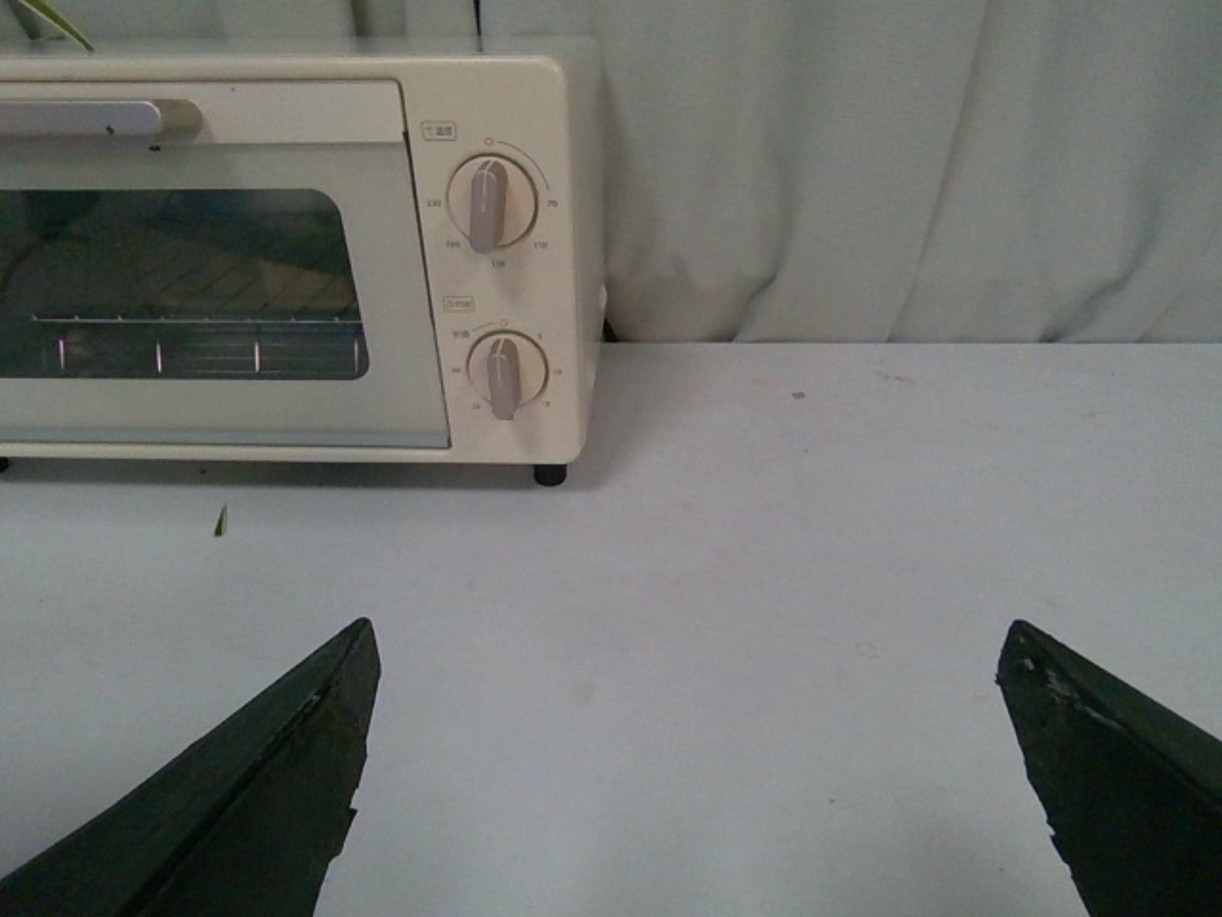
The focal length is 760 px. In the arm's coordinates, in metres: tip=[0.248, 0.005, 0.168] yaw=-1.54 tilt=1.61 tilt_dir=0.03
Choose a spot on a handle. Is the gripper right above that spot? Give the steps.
Handle: at (41, 119)
Spot straight below the gripper: below the picture
Offset right in the picture ~ -0.213 m
Offset up in the picture ~ 0.219 m
Picture right, in the arm's axes = (cos(yaw), sin(yaw)) = (cos(-1.54), sin(-1.54)) = (0.031, -1.000)
Picture up, in the arm's axes = (-sin(yaw), cos(yaw)) = (1.000, 0.031)
Move = offset right * picture right + offset up * picture up = -0.213 * (0.031, -1.000) + 0.219 * (1.000, 0.031) = (0.212, 0.220) m
Target = tip + move = (0.248, 0.005) + (0.212, 0.220) = (0.460, 0.225) m
Distance to move = sqrt(0.212**2 + 0.220**2) = 0.306 m
Lined up (within 0.02 m)? 0.306 >= 0.02, so no
